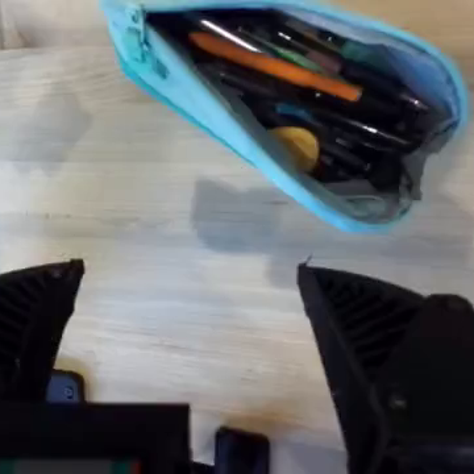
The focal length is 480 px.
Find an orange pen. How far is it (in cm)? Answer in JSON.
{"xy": [217, 46], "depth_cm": 30.0}
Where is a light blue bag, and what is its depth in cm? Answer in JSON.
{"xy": [360, 211], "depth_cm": 27.2}
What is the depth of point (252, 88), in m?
0.30
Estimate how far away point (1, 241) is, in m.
0.44
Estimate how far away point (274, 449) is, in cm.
40.7
